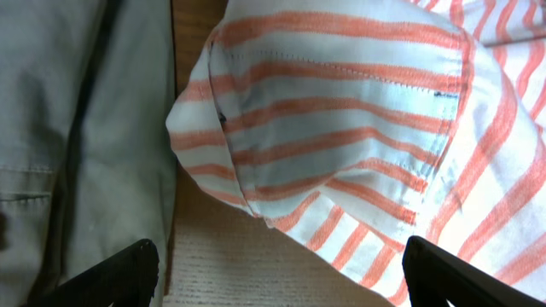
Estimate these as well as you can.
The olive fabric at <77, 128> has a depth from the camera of 0.159 m.
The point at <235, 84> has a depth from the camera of 0.147 m.
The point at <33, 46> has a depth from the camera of 0.124 m.
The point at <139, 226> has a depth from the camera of 0.159 m.
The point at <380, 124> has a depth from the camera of 0.151 m.
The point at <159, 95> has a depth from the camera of 0.171 m.
